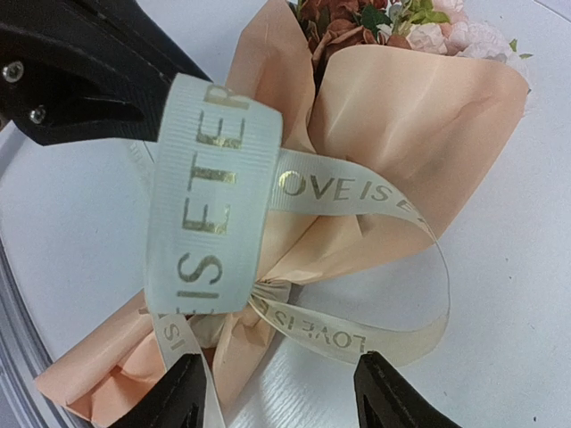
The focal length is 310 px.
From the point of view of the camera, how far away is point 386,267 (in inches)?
7.66

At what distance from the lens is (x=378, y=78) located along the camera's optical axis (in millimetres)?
140

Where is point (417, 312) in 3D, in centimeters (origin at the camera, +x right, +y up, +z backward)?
(9.0, -6.4, -18.0)

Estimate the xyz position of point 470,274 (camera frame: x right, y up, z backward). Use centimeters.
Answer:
(13.0, -4.1, -17.9)

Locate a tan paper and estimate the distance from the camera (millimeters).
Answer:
(410,116), 137 millimeters

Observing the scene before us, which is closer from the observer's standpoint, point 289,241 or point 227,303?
point 227,303

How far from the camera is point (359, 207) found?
0.116 metres

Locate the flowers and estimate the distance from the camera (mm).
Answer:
(393, 18), 213 mm

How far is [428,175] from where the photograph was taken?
12.8 centimetres

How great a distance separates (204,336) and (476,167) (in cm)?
15.8

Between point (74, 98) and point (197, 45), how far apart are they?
283mm

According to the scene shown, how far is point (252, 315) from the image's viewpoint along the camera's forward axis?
156 mm

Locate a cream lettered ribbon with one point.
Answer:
(214, 196)

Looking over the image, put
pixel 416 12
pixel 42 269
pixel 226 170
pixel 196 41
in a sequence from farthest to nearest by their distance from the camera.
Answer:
1. pixel 196 41
2. pixel 42 269
3. pixel 416 12
4. pixel 226 170

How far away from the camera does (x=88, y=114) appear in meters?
0.082

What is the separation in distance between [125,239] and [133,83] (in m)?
0.220

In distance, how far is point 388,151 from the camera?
0.145 metres

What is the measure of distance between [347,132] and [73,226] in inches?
11.06

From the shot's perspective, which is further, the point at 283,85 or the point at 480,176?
the point at 283,85

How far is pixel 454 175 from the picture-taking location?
12.6 cm
